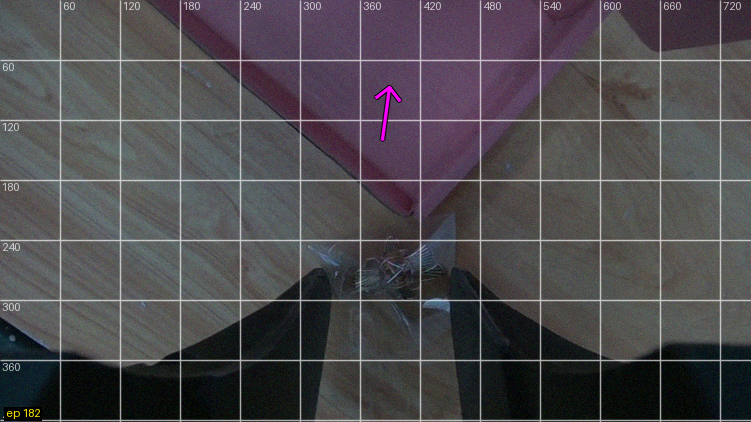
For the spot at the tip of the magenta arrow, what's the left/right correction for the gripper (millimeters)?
6 right
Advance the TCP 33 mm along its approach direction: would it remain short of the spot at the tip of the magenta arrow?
Yep.
